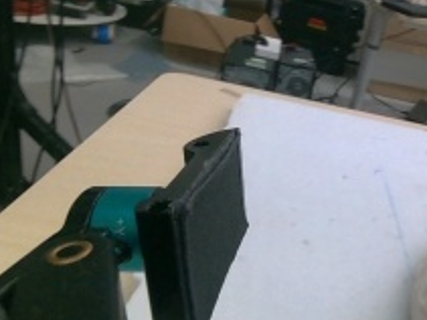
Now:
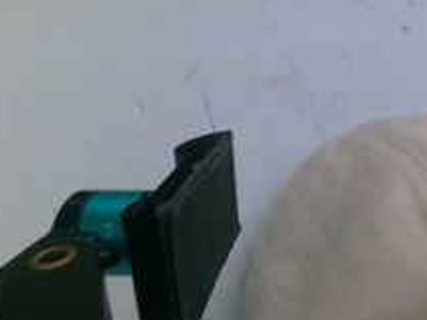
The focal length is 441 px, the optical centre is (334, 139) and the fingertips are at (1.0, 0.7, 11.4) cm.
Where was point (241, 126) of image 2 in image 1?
[408, 205]
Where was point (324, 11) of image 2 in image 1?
out of view
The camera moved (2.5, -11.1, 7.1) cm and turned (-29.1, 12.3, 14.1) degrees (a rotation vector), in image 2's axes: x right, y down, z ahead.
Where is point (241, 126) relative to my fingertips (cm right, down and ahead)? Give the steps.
In image 1: (408, 205)
Lens distortion: small
With the camera's turn undone = (408, 205) rotated by (29.1, -12.3, -14.1) degrees = (298, -34)
Disparity in y = -34 - 126 = -160 px
Pixels from centre = -34 - 139 = -173 px
Depth = (focal length · move down - pixels from centre · move ahead) / disparity = (441 · (-11.1) - (-173) · 7.1) / (-160) = (-4895.1 - (-1228.3)) / (-160) = -3666.8 / (-160) = 22.9 cm
Right of the camera = (x - centre x) · depth / focal length = (241 - 334) · 22.9 / 441 = -4.8 cm
Down from the camera = (y - centre y) · depth / focal length = (126 - 139) · 22.9 / 441 = -0.7 cm
Offset = (right, down, depth) - fingertips = (-4.8, -0.7, 22.9) - (1.0, 0.7, 11.4) = (-5.8, -1.4, 11.5) cm
Between the fingers? no
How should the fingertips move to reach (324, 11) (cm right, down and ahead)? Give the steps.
In image 1: out of view, so can't triangulate
Depth by eye ≈ 30.6 cm
Right of the camera = (x - centre x) · depth / focal length = (324 - 334) · 30.6 / 441 = -0.7 cm
Down from the camera = (y - centre y) · depth / focal length = (11 - 139) · 30.6 / 441 = -8.9 cm
Offset = (right, down, depth) - fingertips = (-0.7, -8.9, 30.6) - (1.0, 0.7, 11.4) = (-1.7, -9.6, 19.2) cm
Between the fingers? no
